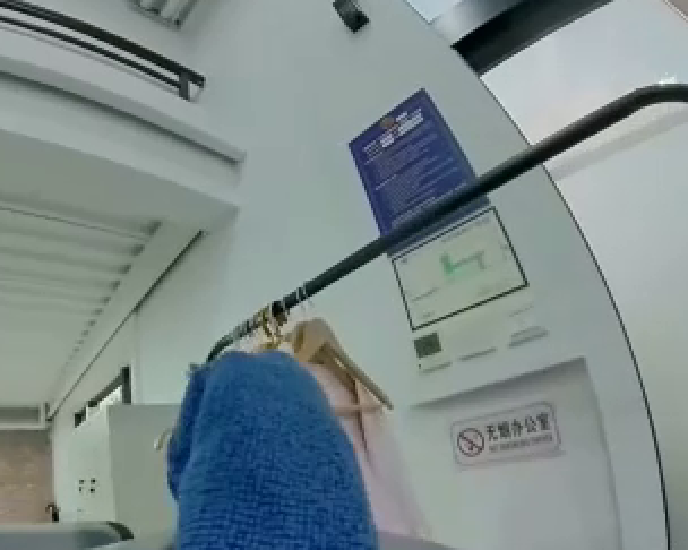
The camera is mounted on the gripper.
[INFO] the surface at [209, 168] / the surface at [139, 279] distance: 1.0 meters
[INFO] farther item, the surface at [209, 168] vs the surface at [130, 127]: the surface at [209, 168]
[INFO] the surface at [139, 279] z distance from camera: 2.0 meters
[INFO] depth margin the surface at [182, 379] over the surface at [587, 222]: 0.6 meters
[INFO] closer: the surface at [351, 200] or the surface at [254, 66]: the surface at [351, 200]
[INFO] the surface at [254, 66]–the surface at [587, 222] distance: 1.7 meters
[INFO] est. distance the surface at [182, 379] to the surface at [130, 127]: 1.2 meters
